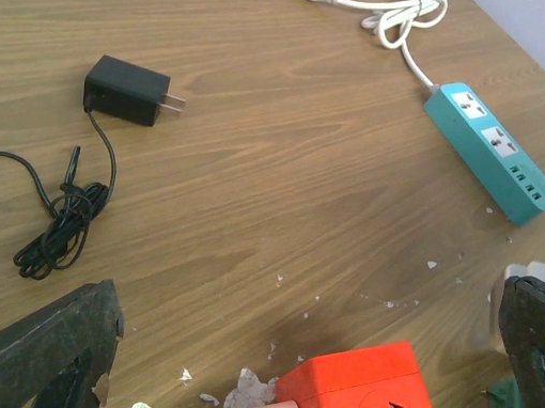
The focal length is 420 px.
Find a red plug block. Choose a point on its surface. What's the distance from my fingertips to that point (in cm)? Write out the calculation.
Where the fingertips would meet: at (310, 306), depth ~ 9.5 cm
Red plug block: at (378, 376), depth ~ 19.9 cm
Forward = object depth - fingertip depth = 19.9 - 9.5 = 10.4 cm
Right of the fingertips ~ 3.3 cm
Down from the fingertips ~ 7.1 cm
Straight-line distance = sqrt(forward**2 + right**2 + down**2) = sqrt(10.4**2 + 3.3**2 + 7.1**2) = 13.0 cm
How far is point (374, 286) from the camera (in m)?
0.298
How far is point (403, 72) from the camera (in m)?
0.484
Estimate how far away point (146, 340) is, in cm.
22.3
